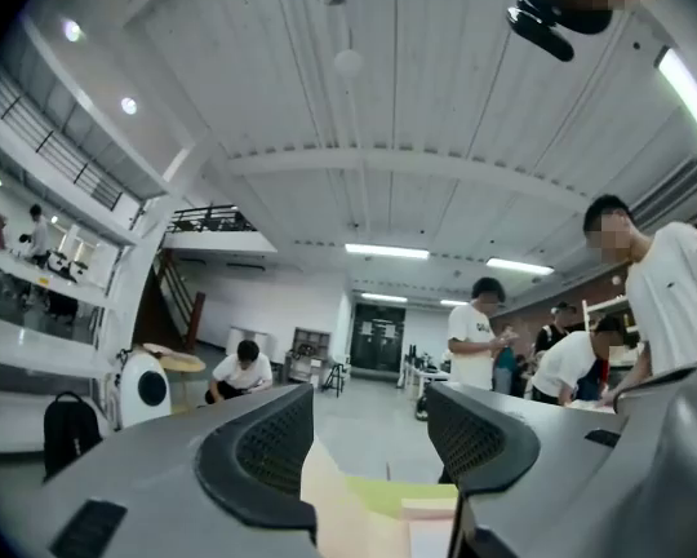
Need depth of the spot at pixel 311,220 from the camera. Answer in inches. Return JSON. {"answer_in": 121}
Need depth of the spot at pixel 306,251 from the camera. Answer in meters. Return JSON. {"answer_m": 4.16}
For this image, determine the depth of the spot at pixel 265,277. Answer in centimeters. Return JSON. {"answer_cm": 494}
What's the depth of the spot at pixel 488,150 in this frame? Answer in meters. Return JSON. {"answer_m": 1.37}
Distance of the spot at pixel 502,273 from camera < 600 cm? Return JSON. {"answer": true}
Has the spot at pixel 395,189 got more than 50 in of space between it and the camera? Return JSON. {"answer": true}
